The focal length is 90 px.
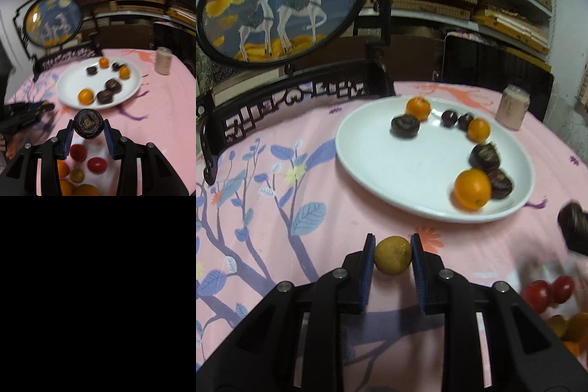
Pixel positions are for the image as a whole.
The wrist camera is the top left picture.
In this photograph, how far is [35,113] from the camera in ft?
0.436

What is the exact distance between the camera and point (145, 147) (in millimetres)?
67

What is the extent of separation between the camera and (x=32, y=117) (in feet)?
0.393

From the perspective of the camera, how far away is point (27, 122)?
11.2cm

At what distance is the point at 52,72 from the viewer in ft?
1.343

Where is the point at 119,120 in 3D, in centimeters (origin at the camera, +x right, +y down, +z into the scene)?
(4.5, 4.6, 18.3)

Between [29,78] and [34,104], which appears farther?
[29,78]

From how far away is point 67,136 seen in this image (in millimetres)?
80

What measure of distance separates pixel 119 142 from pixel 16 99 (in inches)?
19.42

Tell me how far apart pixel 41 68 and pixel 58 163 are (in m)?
0.495

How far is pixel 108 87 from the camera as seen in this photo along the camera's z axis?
22.4cm

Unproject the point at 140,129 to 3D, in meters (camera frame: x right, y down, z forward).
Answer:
(0.084, 0.060, 0.160)

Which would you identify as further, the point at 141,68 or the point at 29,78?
the point at 29,78

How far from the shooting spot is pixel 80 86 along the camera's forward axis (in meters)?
0.278

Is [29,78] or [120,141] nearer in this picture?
[120,141]

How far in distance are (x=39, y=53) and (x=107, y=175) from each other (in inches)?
62.80

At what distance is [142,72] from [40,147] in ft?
1.096
